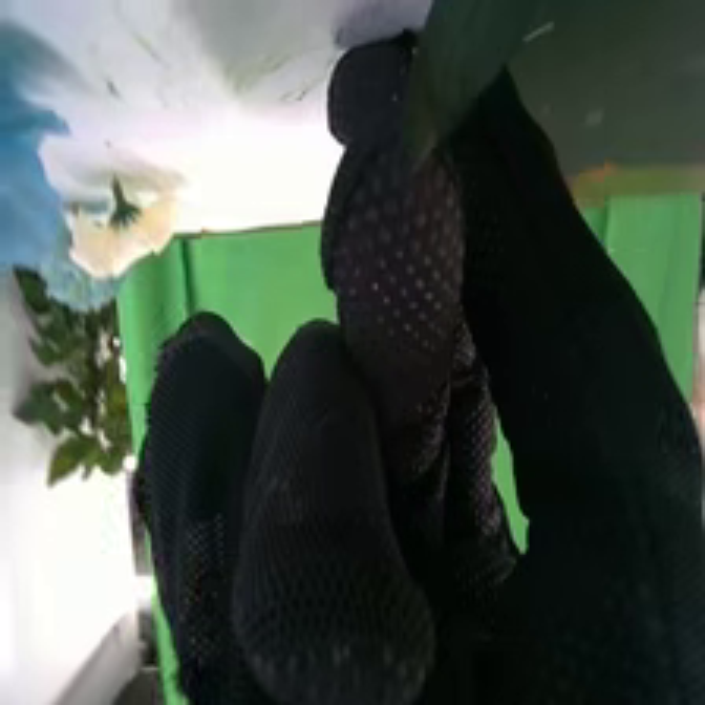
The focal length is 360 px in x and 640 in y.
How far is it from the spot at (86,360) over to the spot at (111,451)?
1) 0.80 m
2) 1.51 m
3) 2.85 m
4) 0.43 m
4

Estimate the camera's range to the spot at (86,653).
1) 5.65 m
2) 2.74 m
2

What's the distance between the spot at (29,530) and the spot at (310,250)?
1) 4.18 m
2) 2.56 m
2

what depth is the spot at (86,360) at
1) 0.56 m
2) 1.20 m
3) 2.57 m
3

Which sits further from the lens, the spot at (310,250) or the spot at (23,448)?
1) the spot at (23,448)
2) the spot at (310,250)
1

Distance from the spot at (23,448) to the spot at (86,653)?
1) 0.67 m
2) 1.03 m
2

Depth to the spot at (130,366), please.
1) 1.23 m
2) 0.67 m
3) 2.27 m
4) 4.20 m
1

